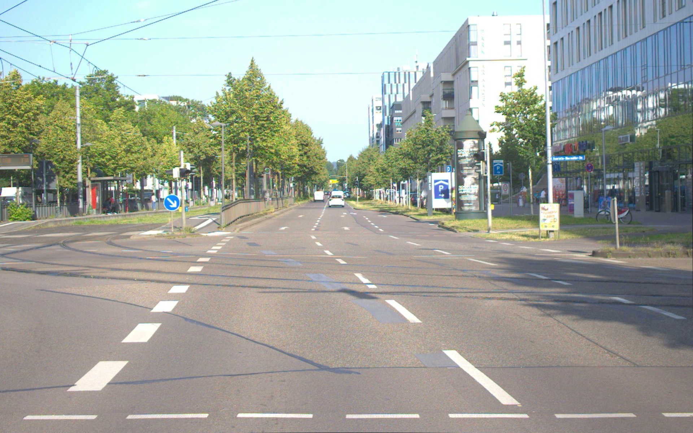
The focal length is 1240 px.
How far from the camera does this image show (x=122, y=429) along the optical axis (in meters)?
7.89

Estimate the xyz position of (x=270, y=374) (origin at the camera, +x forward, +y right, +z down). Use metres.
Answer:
(10.11, -0.60, 1.32)

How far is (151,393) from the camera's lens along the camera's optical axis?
361 inches

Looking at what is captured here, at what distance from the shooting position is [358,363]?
10.6 m

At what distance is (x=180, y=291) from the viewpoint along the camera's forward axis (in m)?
18.2

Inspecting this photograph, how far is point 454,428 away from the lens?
785 centimetres

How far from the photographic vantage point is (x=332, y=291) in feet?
59.7

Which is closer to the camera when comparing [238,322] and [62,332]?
[62,332]

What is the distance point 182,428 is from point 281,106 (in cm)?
6785

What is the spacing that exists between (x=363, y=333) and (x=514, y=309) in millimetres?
2911

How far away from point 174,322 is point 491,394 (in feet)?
18.8

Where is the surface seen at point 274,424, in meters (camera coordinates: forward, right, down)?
(7.94, -0.45, 1.36)

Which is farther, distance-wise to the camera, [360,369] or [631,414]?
[360,369]

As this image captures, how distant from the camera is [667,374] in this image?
1000 cm

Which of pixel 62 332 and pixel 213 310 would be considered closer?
pixel 62 332

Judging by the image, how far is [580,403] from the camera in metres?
8.75

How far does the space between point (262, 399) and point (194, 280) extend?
39.4 feet

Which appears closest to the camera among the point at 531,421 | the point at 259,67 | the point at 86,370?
the point at 531,421

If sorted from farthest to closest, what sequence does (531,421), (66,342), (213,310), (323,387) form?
1. (213,310)
2. (66,342)
3. (323,387)
4. (531,421)

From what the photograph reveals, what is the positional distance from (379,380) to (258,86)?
6565cm

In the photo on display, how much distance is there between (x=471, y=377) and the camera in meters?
9.76

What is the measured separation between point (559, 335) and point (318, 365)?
3.13m

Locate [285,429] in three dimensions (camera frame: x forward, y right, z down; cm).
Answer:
(777, -37, 136)
